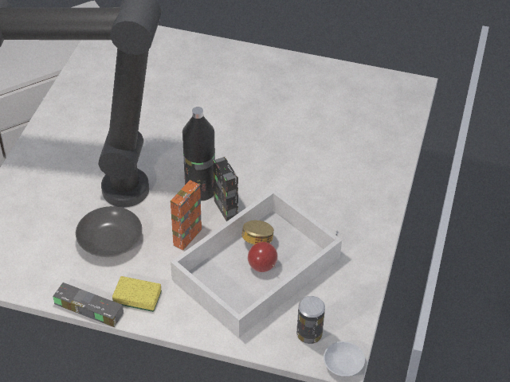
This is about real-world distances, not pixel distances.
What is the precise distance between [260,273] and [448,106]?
6.491 ft

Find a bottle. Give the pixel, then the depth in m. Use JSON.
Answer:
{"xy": [199, 153], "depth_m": 2.815}

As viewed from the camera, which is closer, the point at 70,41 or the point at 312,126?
the point at 312,126

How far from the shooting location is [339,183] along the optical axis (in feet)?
9.88

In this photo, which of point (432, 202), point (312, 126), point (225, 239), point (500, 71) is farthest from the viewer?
point (500, 71)

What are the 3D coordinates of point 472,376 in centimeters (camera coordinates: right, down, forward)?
(74.3, 63.7, 354.4)

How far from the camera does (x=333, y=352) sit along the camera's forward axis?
2.60 meters

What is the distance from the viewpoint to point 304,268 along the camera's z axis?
2698 mm

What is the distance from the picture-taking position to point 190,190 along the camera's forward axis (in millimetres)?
2733

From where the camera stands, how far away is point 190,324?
2.67m

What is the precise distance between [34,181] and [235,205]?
60.3 cm

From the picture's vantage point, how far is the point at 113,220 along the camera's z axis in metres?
2.89

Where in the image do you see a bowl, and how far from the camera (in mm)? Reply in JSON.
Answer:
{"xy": [343, 358], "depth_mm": 2595}

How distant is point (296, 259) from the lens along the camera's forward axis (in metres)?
2.81

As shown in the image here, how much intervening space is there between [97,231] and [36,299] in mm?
271

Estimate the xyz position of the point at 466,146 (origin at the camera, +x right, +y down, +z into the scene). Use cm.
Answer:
(88.0, -18.4, 431.0)

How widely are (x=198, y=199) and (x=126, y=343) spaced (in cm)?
102.6

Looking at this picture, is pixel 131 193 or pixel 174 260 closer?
pixel 174 260

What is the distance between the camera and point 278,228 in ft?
9.47
